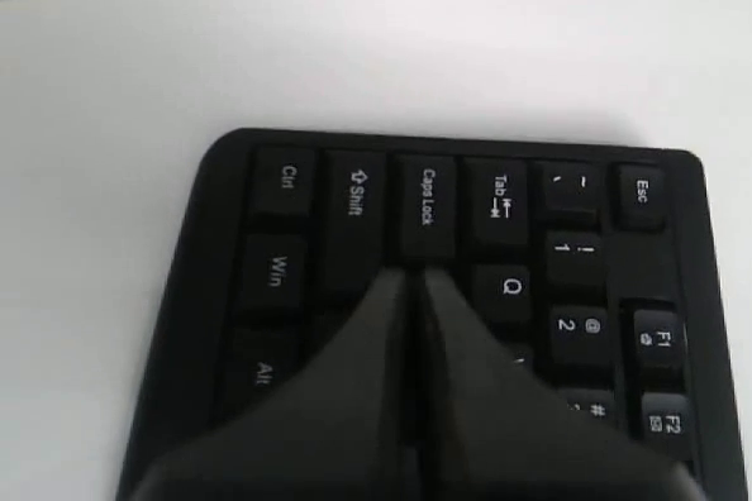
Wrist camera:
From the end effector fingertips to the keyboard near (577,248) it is 6.1 centimetres.
